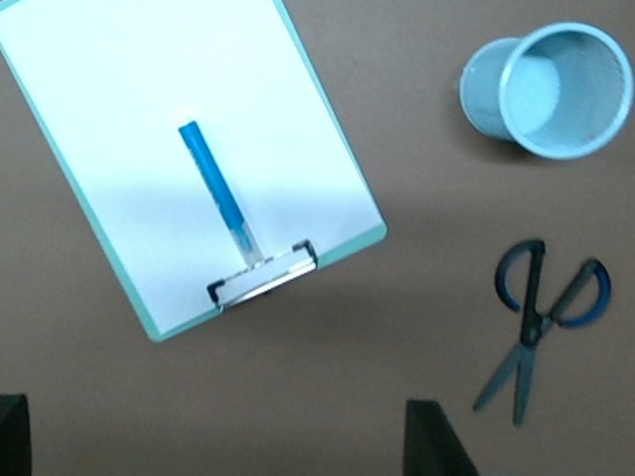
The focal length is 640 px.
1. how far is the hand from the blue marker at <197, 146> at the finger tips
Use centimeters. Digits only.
36.5
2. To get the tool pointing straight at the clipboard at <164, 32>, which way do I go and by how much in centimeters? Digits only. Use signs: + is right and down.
-6.7, -14.0
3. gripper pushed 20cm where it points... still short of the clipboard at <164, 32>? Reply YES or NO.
YES.
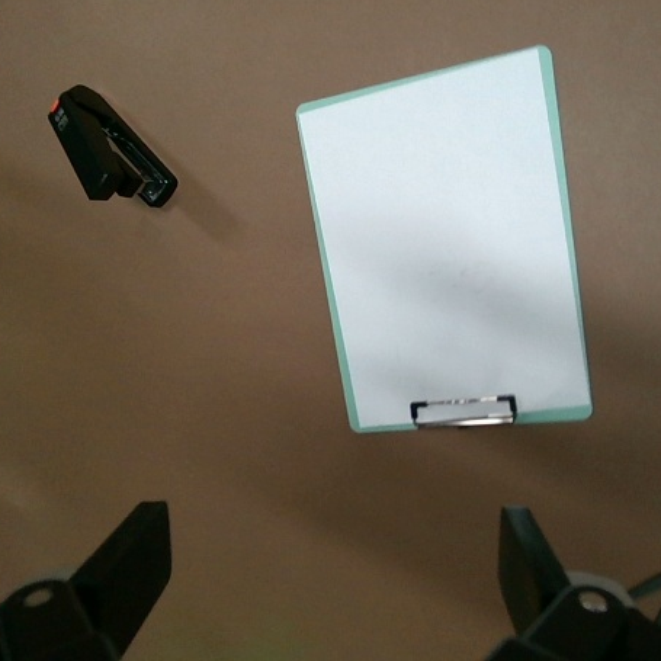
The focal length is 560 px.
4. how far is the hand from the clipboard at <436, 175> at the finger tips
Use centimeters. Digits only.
37.1
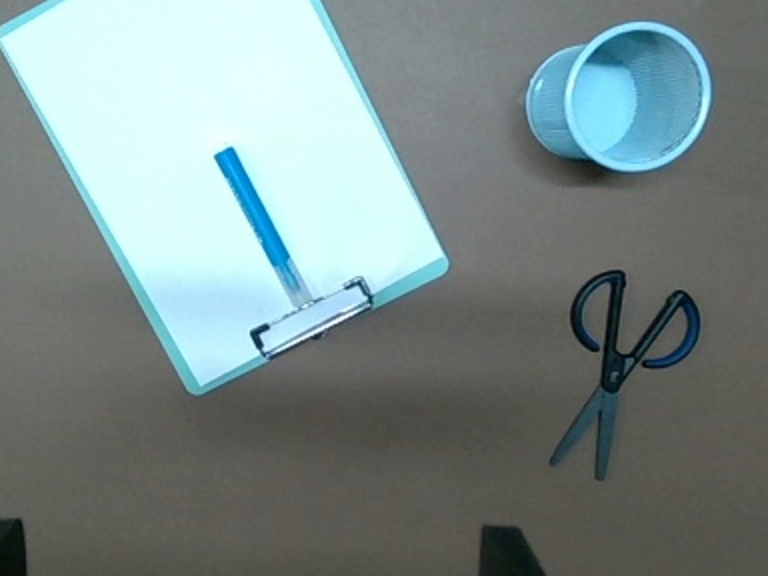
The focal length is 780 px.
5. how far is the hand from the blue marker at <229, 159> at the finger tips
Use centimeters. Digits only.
42.4
